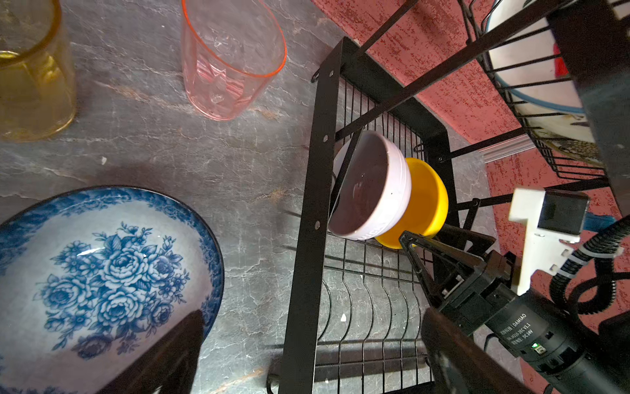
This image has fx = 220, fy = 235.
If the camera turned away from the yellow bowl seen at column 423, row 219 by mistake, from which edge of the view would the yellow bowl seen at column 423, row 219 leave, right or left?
right
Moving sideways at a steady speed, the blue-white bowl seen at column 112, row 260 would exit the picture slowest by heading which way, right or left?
right
